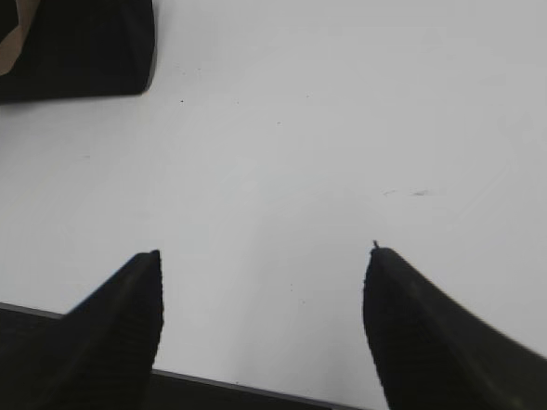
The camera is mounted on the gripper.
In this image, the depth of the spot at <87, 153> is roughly 40 cm.
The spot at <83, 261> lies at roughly 35 cm from the camera.
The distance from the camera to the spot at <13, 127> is 41 cm.
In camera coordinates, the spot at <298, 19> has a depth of 51 cm.
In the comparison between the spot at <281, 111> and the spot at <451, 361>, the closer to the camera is the spot at <451, 361>.
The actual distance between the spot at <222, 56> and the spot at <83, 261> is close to 25 cm.
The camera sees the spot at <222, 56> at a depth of 47 cm.
